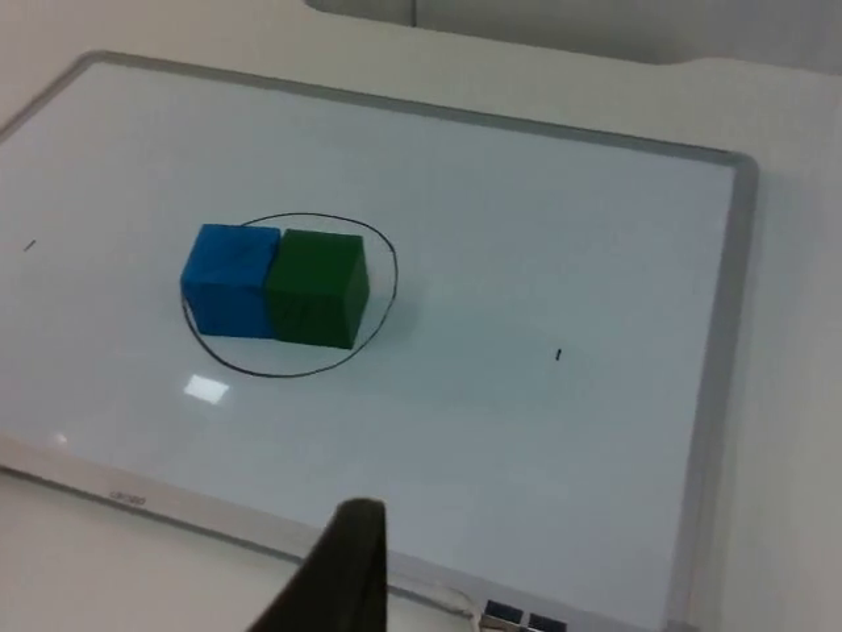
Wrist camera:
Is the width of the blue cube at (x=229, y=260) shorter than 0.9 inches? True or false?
false
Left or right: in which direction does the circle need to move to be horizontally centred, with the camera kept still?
right
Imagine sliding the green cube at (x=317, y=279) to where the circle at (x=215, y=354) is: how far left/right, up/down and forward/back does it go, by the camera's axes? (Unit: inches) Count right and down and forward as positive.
-2.6, 1.7, 1.3
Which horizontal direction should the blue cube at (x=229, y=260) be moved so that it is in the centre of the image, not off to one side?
right
